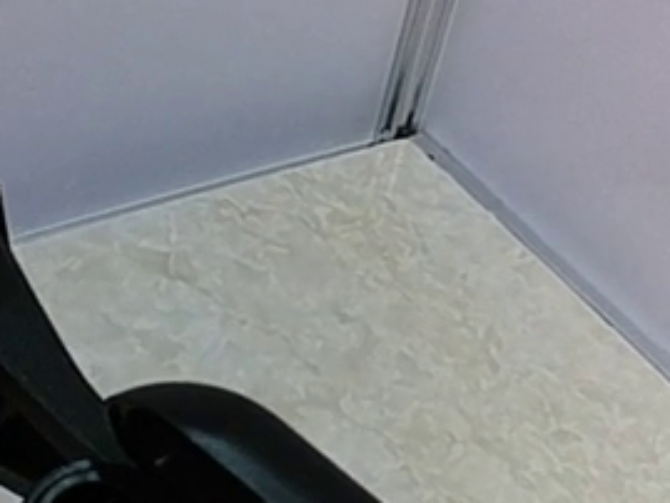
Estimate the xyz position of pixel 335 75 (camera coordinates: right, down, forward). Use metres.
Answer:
(0.000, -0.165, 0.788)

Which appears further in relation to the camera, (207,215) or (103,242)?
(207,215)

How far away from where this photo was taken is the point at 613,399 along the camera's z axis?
60.9 cm

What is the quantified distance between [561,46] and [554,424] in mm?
315

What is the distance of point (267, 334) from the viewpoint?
23.39 inches

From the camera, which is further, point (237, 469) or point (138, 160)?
point (138, 160)

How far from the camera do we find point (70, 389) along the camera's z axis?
0.409 ft

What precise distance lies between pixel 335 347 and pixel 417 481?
0.395 ft

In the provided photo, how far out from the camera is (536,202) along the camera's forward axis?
2.478 ft

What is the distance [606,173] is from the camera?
682 millimetres

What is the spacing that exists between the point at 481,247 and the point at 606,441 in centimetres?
21.0

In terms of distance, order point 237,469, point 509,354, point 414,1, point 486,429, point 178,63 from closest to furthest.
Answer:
point 237,469 → point 486,429 → point 509,354 → point 178,63 → point 414,1

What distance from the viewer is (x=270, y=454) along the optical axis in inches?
4.00

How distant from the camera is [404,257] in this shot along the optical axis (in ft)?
2.25

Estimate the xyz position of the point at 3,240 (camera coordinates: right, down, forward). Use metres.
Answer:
(-0.056, -0.002, 0.136)

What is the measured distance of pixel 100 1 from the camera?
0.59 m

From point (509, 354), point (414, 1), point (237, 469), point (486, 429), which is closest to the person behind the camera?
point (237, 469)

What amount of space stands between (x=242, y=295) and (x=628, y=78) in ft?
1.13

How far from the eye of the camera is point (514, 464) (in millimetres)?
548

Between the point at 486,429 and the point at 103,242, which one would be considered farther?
the point at 103,242

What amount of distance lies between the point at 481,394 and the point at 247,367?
165mm

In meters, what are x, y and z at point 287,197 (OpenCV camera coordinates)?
(-0.040, -0.045, 0.714)

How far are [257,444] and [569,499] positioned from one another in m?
0.48
